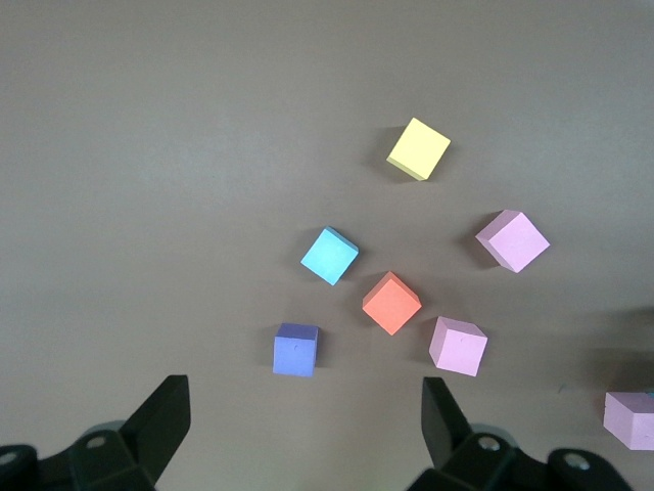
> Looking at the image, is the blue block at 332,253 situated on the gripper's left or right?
Right
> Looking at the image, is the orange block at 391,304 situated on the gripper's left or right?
Right
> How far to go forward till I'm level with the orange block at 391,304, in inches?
15.9 in
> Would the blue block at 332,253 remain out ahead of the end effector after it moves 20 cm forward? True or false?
True
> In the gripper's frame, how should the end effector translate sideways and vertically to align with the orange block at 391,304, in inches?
Right: 3.9 in and down: 2.0 in
